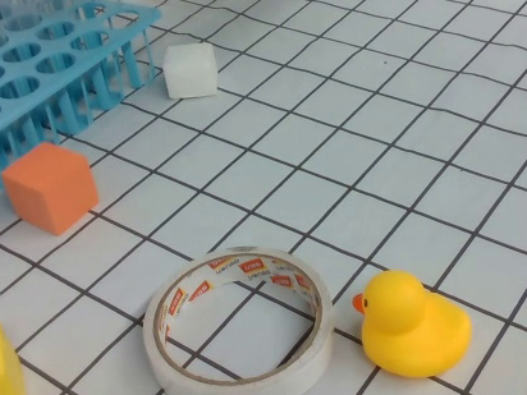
Suppose someone pokes the yellow duck so it slides right in the picture; does it go away from the centre or toward the centre of the frame? Away from the centre.
Would the yellow duck sit on the right once the photo is rotated through 180 degrees? No.
